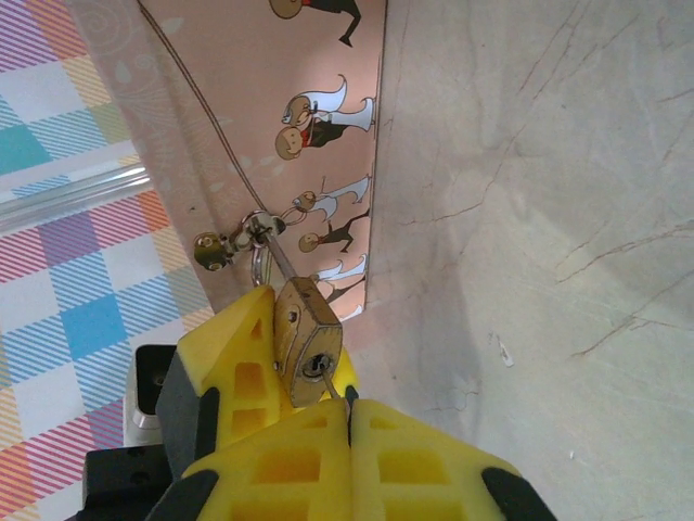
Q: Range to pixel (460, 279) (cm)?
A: 15 centimetres
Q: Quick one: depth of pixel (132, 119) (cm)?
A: 12 centimetres
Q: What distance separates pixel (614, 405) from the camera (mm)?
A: 108 millimetres
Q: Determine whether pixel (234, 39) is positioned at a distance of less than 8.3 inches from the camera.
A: Yes
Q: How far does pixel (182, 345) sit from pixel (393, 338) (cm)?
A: 14 centimetres
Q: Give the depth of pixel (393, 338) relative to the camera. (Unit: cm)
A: 25 centimetres
